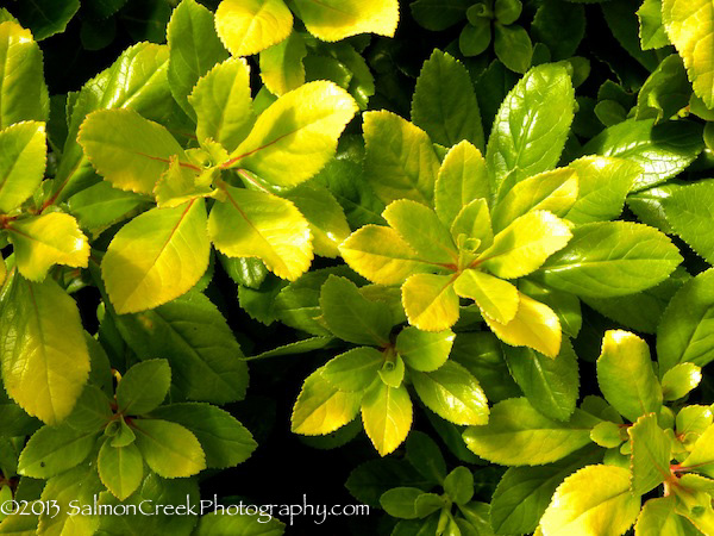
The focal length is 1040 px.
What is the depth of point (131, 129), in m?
0.34
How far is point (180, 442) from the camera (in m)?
0.38
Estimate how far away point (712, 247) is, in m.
0.37
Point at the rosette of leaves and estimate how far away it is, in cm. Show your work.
Position in the image: (500, 212)
Opposite edges: (367, 145), (650, 286)
Apparent size = √((650 − 367)² + (286 − 145)²) = 316 px
True size ≈ 10.7 cm
Depth = focal length × true size ÷ apparent size = 1040 × 10.7 ÷ 316 = 35.2 cm
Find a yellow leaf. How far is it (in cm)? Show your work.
Position in the image: (531, 328)
Opposite edges: (484, 316), (562, 335)
Apparent size = √((562 − 484)² + (335 − 316)²) = 80 px
True size ≈ 2.5 cm
Depth = focal length × true size ÷ apparent size = 1040 × 2.5 ÷ 80 = 32.5 cm
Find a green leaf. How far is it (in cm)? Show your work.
Position in the image: (611, 260)
Opposite edges: (539, 272), (677, 251)
Apparent size = √((677 − 539)² + (272 − 251)²) = 140 px
True size ≈ 4.7 cm
Depth = focal length × true size ÷ apparent size = 1040 × 4.7 ÷ 140 = 34.9 cm
